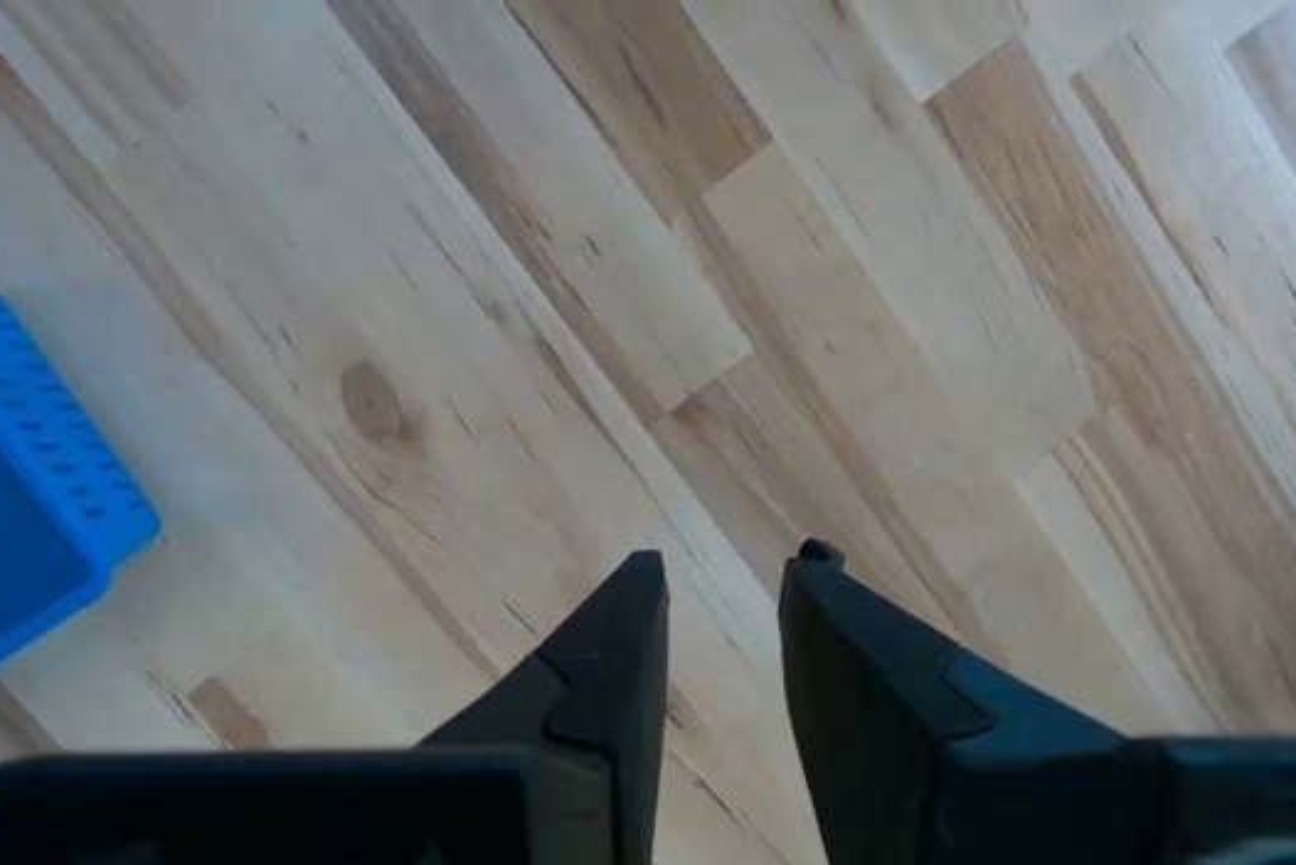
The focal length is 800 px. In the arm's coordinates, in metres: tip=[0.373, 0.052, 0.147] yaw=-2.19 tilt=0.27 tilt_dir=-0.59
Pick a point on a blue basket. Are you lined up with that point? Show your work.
Blue basket: pixel (1, 508)
Going straight down, the gripper lands at: (693, 458)
Error right in the image ≈ -0.217 m
Error up in the image ≈ -0.014 m
Image right, in the arm's axes = (cos(yaw), sin(yaw)) = (cos(-2.19), sin(-2.19)) = (-0.580, -0.814)
Image up, in the arm's axes = (-sin(yaw), cos(yaw)) = (0.814, -0.580)
Move = error right · image right + error up · image up = -0.217 · (-0.580, -0.814) + (-0.014) · (0.814, -0.580) = (0.114, 0.185) m
Target = tip + move = (0.373, 0.052) + (0.114, 0.185) = (0.487, 0.237) m
Length of the move = √(0.114² + 0.185²) = 0.217 m
Lined up (within 0.02 m)? 0.217 ≥ 0.02, so no
